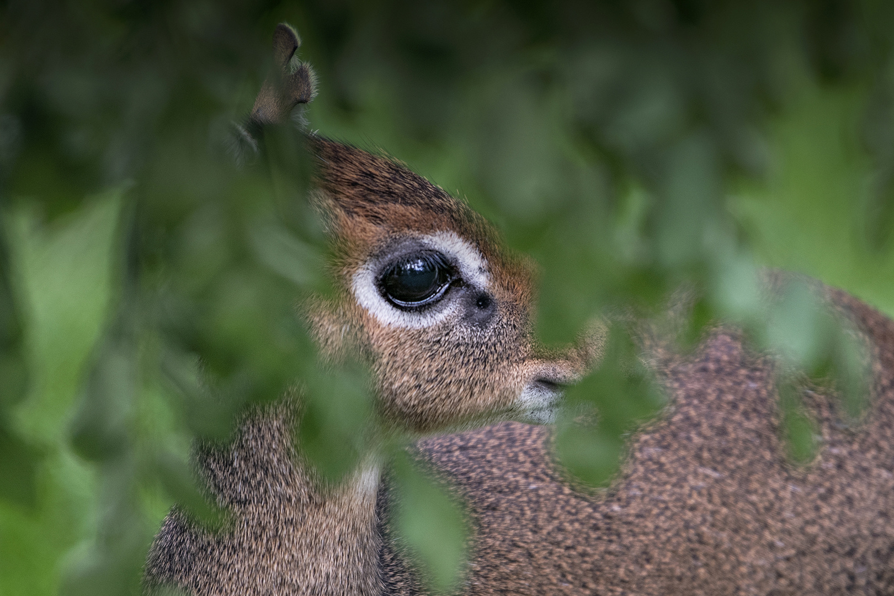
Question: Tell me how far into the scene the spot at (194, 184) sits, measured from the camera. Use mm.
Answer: I'd estimate 300 mm.

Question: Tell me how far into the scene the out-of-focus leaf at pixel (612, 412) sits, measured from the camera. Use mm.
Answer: I'd estimate 346 mm.

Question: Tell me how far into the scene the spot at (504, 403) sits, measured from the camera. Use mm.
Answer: I'd estimate 472 mm.

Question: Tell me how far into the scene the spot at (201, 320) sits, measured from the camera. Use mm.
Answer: I'd estimate 324 mm.

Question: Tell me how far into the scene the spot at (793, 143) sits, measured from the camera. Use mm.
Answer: I'd estimate 313 mm.

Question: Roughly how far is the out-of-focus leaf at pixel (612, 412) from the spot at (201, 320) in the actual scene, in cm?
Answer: Around 11.3 cm.

